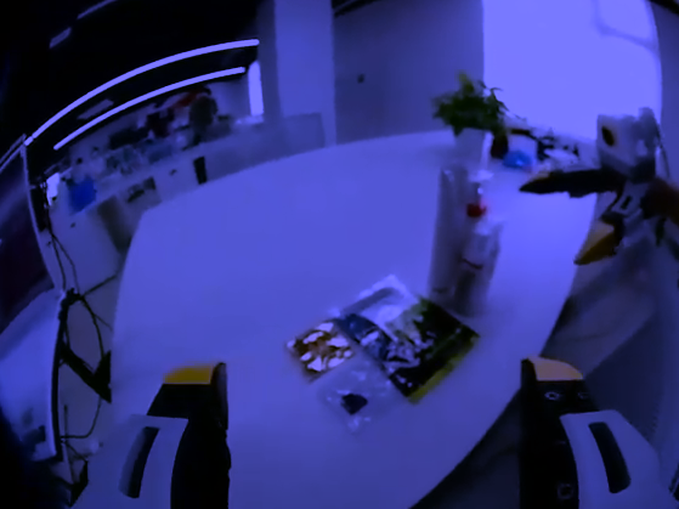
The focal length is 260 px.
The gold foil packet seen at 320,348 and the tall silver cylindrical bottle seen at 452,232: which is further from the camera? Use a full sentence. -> Looking at the gold foil packet seen at 320,348 and the tall silver cylindrical bottle seen at 452,232, the one further back is the gold foil packet.
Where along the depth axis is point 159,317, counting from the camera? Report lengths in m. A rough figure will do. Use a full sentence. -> The depth at point 159,317 is 0.34 m.
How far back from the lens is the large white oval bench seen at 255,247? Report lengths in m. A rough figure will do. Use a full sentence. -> The large white oval bench seen at 255,247 sits 0.49 m from the camera.
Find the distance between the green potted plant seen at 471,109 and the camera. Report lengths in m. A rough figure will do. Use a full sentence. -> The camera sees the green potted plant seen at 471,109 at a depth of 0.82 m.
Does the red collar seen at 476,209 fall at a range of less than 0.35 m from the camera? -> yes
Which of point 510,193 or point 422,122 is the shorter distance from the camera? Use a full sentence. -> Of point 510,193 and point 422,122, the lower depth value goes to point 510,193.
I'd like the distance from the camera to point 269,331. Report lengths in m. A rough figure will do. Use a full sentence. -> The camera sees point 269,331 at a depth of 0.31 m.
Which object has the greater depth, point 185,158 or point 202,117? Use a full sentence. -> Given point 185,158 and point 202,117, the farther one from the lens is point 202,117.
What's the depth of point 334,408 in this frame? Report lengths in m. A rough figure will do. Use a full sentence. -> Point 334,408 appears at a camera distance of 0.22 m.
